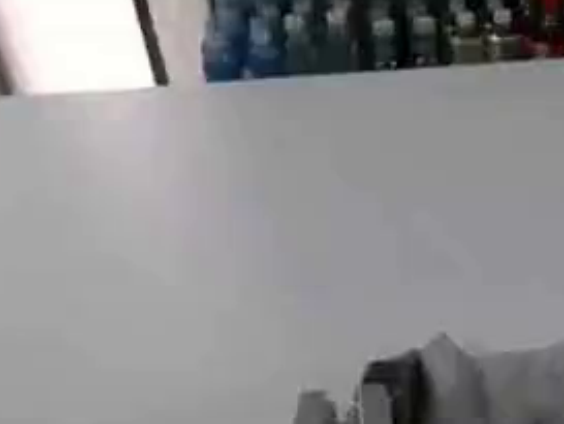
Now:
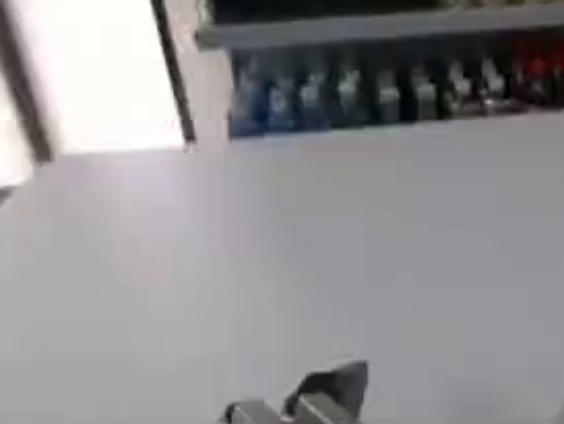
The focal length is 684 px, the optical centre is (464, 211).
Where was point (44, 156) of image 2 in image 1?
[2, 87]
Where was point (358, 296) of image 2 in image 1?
[378, 334]
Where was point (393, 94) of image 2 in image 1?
[388, 26]
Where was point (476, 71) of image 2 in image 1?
[480, 2]
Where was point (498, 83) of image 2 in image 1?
[505, 17]
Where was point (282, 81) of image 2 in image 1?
[263, 9]
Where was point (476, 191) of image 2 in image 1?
[524, 167]
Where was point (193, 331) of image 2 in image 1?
[135, 391]
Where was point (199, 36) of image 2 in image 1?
out of view
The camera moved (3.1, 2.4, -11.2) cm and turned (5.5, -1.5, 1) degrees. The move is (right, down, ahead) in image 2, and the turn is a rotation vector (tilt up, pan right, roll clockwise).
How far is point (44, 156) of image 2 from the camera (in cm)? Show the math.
Match in image 1: (2, 87)
Lens distortion: too large to triangulate
Estimated depth ≈ 196.2 cm
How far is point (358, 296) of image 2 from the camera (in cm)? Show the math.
Match in image 1: (378, 334)
Lens distortion: small
Corrected for the turn = (378, 334) rotated by (-5.5, 1.5, -1) degrees = (397, 404)
Shift in y = 404 − 296 = 108 px
Pixels from centre = 404 − 211 = 193 px
Depth = (focal length × move down − pixels from centre × move ahead) ÷ shift = (684 × 2.4 − 193 × (-11.2)) ÷ 108 = (1641.6 − (-2161.6)) ÷ 108 = 3803.2 ÷ 108 = 35.2 cm
